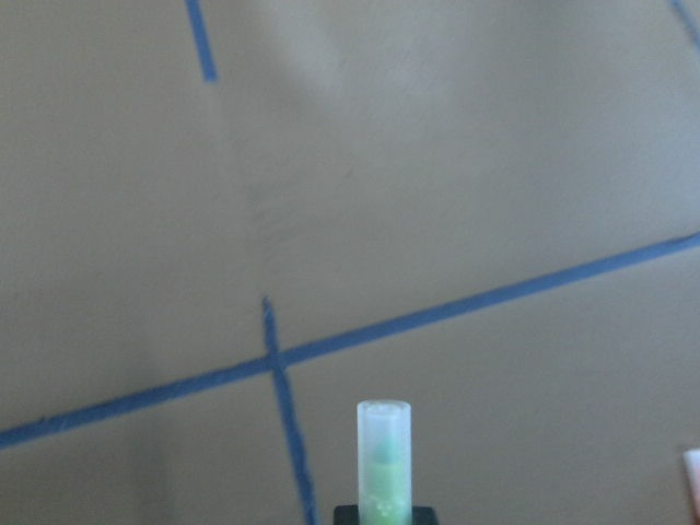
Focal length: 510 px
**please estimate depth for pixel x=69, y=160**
~13.6 inches

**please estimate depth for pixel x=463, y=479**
~11.7 inches

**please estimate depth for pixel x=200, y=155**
~14.0 inches

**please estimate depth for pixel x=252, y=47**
~15.3 inches

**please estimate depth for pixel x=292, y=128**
~14.5 inches

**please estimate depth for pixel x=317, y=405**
~12.0 inches

